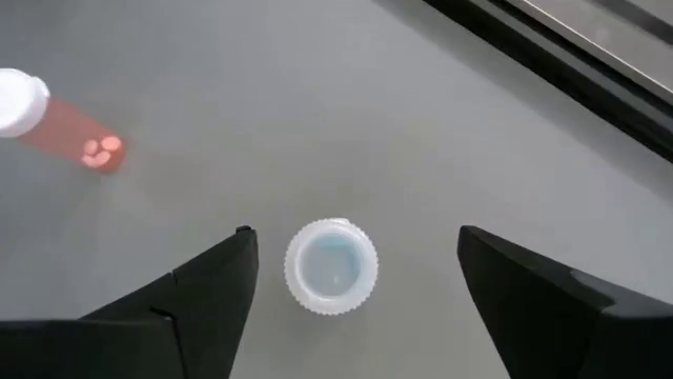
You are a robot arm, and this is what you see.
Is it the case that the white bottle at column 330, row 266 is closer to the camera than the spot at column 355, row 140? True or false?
true
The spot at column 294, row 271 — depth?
11.4 cm
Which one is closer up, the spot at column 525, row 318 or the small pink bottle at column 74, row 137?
the spot at column 525, row 318
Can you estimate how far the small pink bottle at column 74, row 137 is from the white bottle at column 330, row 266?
13.3 cm
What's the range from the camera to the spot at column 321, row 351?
16.3 cm
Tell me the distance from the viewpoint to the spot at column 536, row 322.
7.3 cm
